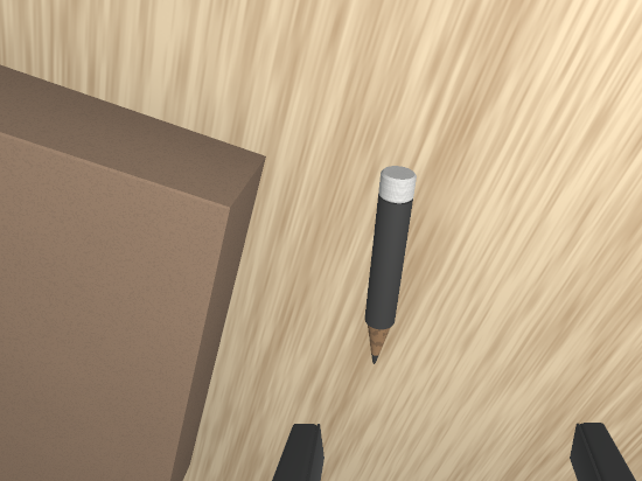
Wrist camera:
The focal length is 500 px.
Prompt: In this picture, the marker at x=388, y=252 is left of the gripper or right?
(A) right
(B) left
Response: B

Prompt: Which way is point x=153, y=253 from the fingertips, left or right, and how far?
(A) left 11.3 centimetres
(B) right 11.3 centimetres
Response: A

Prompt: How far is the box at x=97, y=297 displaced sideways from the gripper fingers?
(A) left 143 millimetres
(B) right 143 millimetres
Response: A

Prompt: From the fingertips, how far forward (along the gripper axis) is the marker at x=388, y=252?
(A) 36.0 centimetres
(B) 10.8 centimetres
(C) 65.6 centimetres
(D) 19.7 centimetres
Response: B

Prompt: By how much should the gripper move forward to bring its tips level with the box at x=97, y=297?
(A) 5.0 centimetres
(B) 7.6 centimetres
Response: B

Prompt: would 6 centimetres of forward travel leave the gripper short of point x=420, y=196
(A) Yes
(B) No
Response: A

